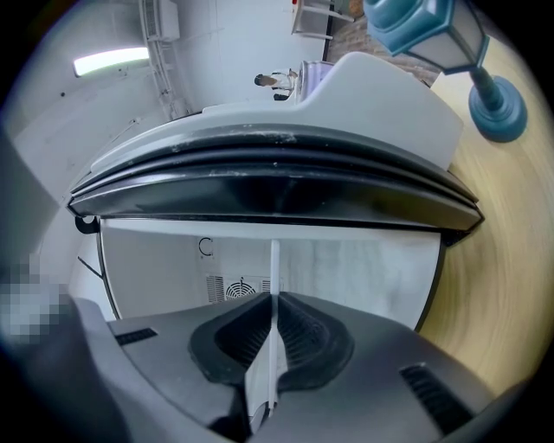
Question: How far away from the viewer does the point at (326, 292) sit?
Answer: I'd say 266 millimetres.

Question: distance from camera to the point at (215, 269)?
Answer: Around 305 millimetres.

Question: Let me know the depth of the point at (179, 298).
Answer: It's 241 millimetres away.

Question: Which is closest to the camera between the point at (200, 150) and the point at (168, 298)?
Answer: The point at (200, 150) is in front.

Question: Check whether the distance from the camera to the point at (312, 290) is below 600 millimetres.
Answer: yes

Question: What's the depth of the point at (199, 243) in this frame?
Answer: Approximately 304 millimetres.

